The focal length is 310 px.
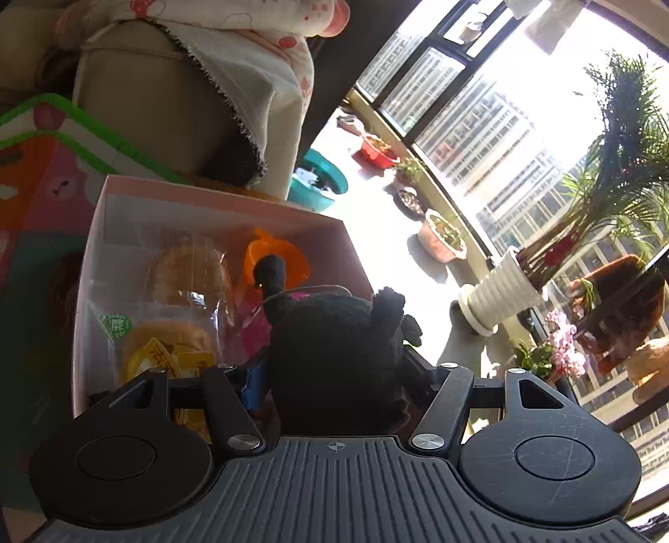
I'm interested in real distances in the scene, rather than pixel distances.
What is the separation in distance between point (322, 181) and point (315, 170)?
2.86 inches

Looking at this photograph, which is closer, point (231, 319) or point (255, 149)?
point (231, 319)

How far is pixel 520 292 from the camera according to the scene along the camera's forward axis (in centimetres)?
132.4

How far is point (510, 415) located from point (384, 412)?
0.048 meters

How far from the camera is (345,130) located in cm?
243.4

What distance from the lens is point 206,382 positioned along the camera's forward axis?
0.085 metres

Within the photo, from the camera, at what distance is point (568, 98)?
4.645 feet

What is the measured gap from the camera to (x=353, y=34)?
25.82 inches

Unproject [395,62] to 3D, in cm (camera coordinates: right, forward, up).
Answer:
(62.8, 265.9, 221.0)

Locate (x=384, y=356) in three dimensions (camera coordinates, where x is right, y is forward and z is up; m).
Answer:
(0.018, 0.108, -0.029)

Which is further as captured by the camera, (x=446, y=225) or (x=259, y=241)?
(x=446, y=225)

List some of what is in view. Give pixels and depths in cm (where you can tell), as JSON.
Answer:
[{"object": "pink basket", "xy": [259, 330]}, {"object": "open pink box", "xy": [218, 205], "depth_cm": 21.2}, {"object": "black plush toy", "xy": [335, 355], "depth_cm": 10.7}, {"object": "floral blanket", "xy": [240, 78], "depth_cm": 23.4}]

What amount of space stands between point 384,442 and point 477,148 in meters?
2.495

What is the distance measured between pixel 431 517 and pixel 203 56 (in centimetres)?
32.9

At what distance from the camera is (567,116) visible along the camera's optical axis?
4.851ft

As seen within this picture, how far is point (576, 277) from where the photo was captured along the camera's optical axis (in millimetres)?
1519

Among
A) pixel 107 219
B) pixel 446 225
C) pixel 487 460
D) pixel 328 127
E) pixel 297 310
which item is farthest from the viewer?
pixel 328 127

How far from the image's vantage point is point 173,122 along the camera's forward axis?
10.11 inches
